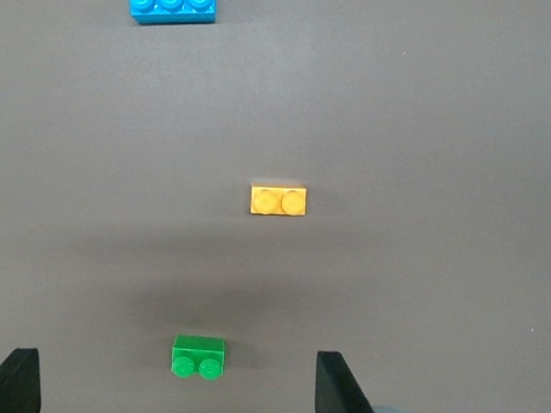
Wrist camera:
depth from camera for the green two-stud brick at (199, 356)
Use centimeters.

approximately 56.1 cm

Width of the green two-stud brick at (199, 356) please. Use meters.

approximately 0.064 m

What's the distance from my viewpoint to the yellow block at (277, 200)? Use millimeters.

approximately 535 mm

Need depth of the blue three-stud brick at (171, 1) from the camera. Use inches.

approximately 20.1 in

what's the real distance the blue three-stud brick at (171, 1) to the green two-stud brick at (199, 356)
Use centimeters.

approximately 40.9 cm

